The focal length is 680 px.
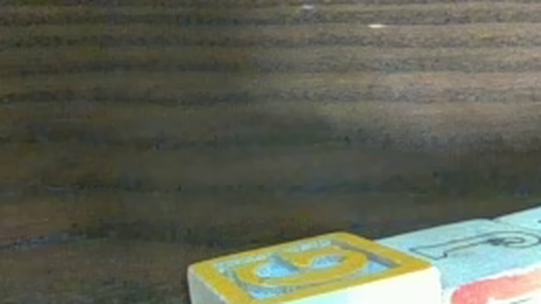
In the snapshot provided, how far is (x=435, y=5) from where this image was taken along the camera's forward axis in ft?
0.424

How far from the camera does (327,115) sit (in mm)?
122

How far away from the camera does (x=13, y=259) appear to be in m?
0.103

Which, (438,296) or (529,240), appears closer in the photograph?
(438,296)

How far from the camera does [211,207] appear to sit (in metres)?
0.115

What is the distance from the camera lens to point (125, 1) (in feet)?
0.355

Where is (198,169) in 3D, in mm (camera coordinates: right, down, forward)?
(-12, 3, 114)

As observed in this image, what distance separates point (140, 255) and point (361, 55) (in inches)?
2.07

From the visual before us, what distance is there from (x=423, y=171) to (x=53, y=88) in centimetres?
6.9

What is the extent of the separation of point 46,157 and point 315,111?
0.047m

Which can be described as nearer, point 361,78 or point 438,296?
point 438,296

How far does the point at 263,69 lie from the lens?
117 millimetres

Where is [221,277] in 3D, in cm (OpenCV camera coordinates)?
(-0.8, 1.9, 10.3)

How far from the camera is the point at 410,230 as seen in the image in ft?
0.424

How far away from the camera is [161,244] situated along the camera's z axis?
4.41 inches

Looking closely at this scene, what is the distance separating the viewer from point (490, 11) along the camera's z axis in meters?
0.134

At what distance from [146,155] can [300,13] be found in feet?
0.120

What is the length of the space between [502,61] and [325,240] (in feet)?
0.165

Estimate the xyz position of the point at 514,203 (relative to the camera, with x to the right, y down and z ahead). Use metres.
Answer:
(0.047, 0.010, 0.138)
